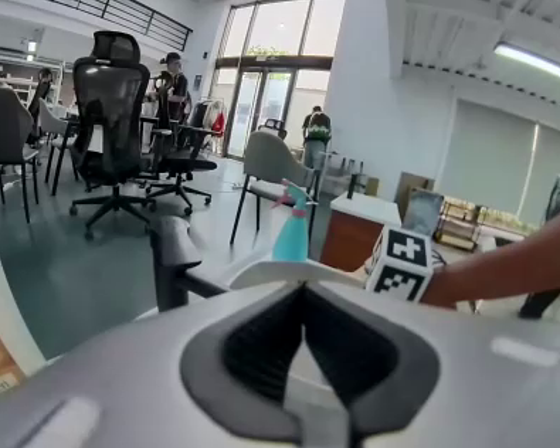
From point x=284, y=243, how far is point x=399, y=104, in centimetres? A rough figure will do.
My estimate is 389 centimetres.

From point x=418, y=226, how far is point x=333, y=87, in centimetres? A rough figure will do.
My estimate is 294 centimetres.

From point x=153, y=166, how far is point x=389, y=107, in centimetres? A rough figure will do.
My estimate is 372 centimetres.

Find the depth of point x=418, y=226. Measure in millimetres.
Roughly 2978 millimetres.

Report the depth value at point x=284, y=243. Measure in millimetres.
I'd say 478 millimetres.

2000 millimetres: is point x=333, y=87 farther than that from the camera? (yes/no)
Yes

